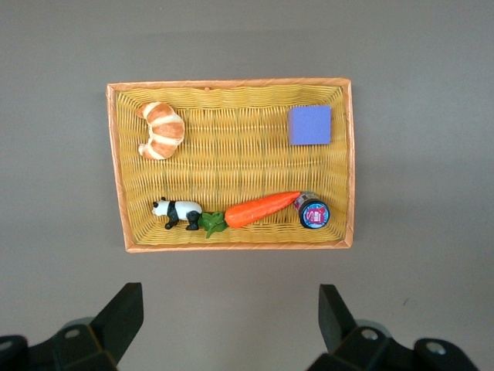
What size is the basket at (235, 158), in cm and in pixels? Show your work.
Physical size ≈ 39.6 cm
Opposite edges: (114, 168), (354, 162)
Size in the image = √((354 − 114)² + (168 − 162)²) = 240 px
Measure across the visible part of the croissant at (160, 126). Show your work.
Physical size ≈ 9.5 cm
Opposite edges: (159, 102), (162, 158)
Size in the image = √((162 − 159)² + (158 − 102)²) = 56 px
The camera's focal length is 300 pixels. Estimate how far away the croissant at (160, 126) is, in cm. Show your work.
Distance from the camera = focal length × physical size / size in the image = 300 × 9.5 / 56 = 50.9 cm
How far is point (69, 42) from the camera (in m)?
0.528
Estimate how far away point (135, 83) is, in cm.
47.5
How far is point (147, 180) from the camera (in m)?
0.552
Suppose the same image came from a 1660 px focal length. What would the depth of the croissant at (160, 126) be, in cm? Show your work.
Distance from the camera = focal length × physical size / size in the image = 1660 × 9.5 / 56 = 281.6 cm
